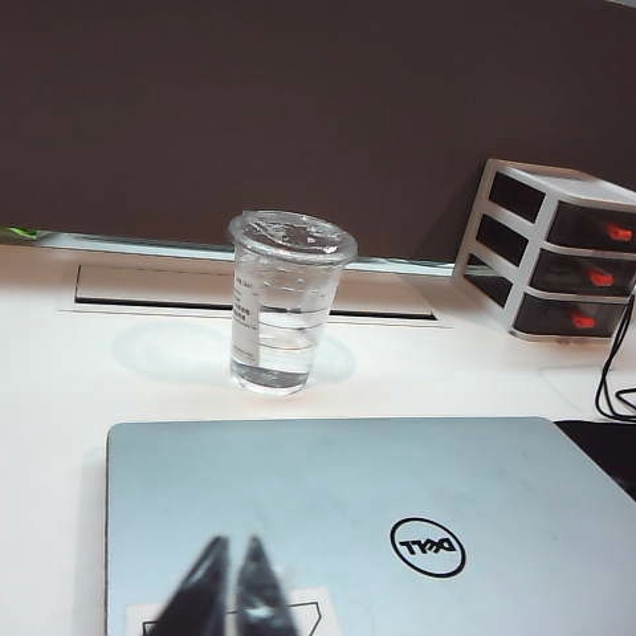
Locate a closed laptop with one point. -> (391, 530)
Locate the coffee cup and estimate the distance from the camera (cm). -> (288, 304), 42.1 cm
